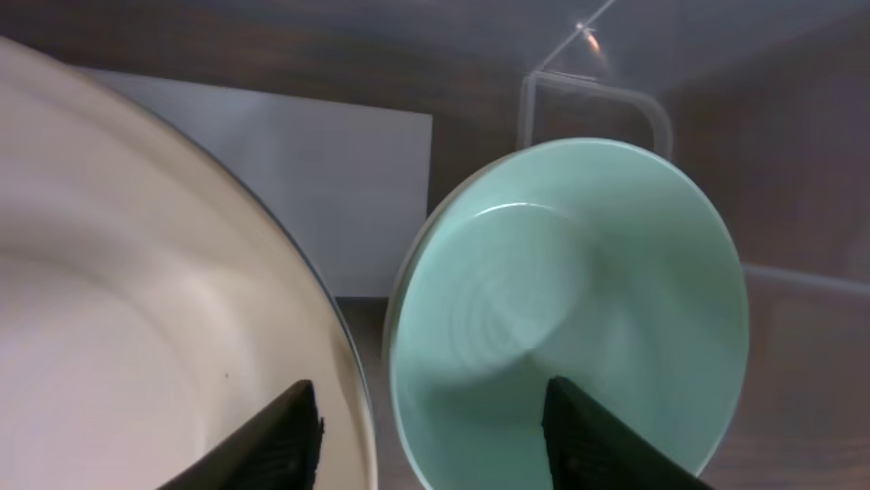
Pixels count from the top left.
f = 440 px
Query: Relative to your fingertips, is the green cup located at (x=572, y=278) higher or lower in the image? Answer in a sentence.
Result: In the image, the green cup located at (x=572, y=278) appears higher than the fingertips.
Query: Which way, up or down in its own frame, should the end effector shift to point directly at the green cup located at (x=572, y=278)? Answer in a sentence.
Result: It's down.
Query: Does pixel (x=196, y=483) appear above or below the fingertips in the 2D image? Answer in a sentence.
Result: In the 2D image, pixel (x=196, y=483) is below the fingertips.
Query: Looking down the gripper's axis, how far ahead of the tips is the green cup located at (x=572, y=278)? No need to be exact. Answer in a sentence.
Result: It's 9 cm.
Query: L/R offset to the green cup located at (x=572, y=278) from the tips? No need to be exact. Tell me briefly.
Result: From here, 6 cm right.
